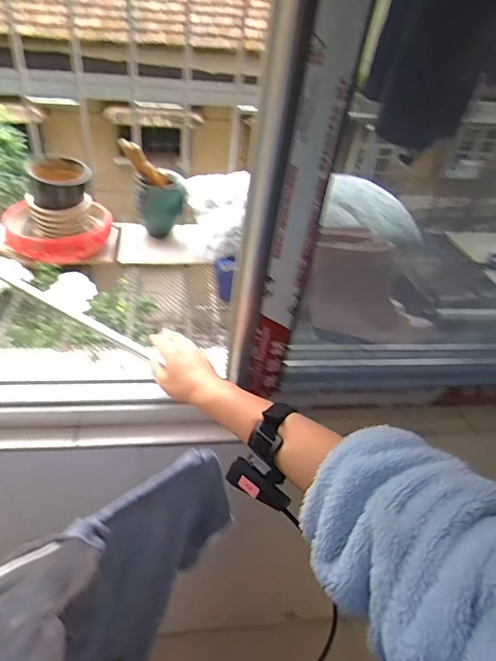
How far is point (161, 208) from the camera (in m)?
1.016
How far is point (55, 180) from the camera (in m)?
0.931
